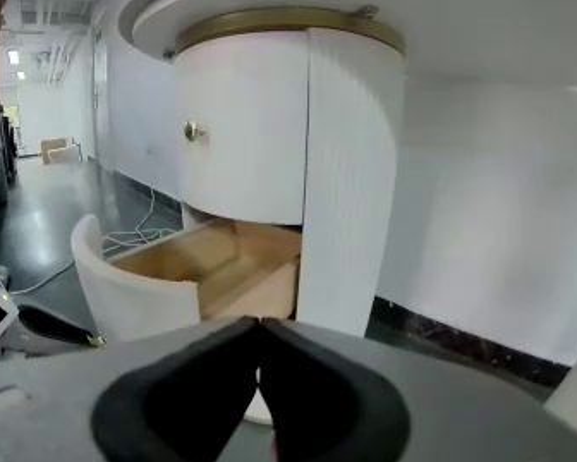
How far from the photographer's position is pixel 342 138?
0.966ft

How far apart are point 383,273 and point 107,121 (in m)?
3.258

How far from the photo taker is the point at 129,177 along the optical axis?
2.232 metres

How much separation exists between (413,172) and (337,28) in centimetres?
51.5

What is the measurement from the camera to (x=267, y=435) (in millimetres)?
501

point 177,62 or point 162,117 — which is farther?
point 162,117

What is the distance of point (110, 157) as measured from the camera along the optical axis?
2.594 m

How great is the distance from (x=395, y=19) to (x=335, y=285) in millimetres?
365

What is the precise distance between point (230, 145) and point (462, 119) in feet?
1.896

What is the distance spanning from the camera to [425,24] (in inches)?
9.55

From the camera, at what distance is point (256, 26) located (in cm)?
23.0

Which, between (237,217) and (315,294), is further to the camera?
(315,294)

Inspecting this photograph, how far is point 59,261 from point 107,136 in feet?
7.527

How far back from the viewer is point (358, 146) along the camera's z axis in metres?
0.308

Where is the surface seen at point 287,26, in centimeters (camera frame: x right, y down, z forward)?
(0.4, -21.9, 23.0)

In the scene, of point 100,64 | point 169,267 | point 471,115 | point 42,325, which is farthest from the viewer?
point 100,64

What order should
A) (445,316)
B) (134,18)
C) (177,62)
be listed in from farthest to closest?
(445,316) > (177,62) > (134,18)

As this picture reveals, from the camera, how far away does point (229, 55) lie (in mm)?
250

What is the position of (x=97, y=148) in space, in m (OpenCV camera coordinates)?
(-2.828, -1.160, 3.112)

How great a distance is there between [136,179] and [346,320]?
231.2 centimetres

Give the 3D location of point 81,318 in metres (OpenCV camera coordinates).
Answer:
(-0.690, 0.324, 0.721)

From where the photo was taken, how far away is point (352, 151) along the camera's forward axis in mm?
308

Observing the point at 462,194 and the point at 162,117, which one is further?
the point at 162,117
